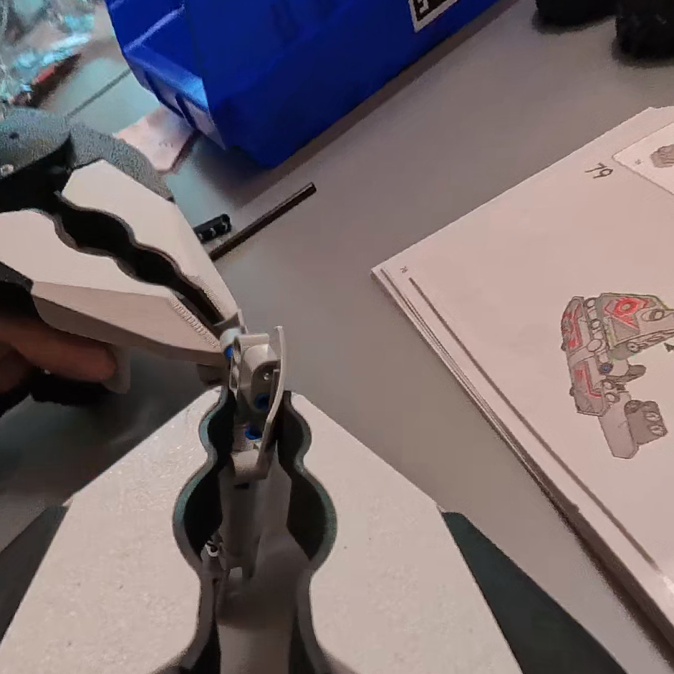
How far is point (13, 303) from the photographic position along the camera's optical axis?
175mm

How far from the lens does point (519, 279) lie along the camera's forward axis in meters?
0.235

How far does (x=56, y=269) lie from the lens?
6.88 inches

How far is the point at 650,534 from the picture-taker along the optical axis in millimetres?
147

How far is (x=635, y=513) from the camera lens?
0.153 metres

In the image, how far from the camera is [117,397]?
0.917 feet

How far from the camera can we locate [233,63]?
0.326m

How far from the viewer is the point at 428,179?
11.99 inches

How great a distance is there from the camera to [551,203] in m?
0.258

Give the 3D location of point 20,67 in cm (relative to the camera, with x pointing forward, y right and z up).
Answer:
(79.2, -42.6, 34.6)
